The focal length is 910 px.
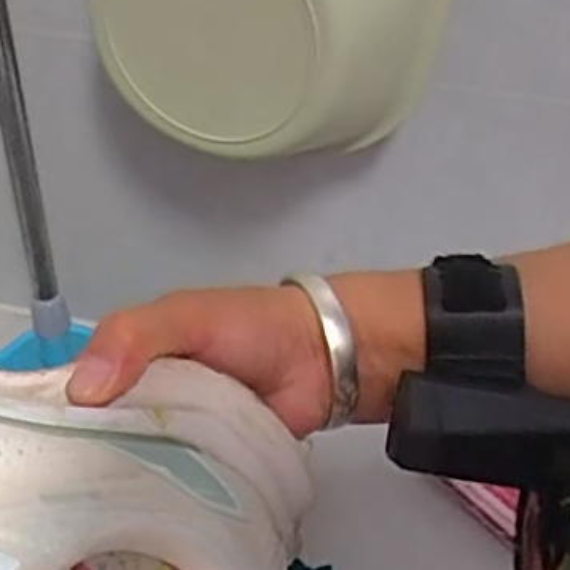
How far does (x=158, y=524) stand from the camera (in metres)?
0.26

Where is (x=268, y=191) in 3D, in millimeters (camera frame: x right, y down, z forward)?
(-17, -89, 859)

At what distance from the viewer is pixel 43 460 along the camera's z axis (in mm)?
263

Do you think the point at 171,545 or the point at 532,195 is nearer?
the point at 171,545

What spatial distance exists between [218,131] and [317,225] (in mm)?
257

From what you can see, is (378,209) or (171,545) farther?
(378,209)

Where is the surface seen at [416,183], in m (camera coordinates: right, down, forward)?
(0.113, -0.089, 0.809)

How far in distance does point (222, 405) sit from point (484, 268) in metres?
0.12

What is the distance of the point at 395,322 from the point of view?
0.36 metres

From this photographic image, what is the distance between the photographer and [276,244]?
0.91 m

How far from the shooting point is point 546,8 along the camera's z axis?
0.71 meters

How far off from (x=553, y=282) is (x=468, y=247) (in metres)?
0.51

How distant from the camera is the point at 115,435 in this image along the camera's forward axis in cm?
28.5

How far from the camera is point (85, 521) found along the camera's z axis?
251 millimetres

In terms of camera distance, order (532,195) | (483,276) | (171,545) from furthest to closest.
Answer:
1. (532,195)
2. (483,276)
3. (171,545)

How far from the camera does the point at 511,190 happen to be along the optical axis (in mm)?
799

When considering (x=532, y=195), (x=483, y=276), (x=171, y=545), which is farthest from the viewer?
(x=532, y=195)

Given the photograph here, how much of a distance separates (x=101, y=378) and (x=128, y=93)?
40.7 centimetres

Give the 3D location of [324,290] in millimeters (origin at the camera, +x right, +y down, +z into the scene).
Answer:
(15, 2, 370)

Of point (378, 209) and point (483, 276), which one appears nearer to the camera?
point (483, 276)

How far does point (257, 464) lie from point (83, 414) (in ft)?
0.20

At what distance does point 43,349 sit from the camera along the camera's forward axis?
0.89 metres

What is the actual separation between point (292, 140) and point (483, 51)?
7.70 inches
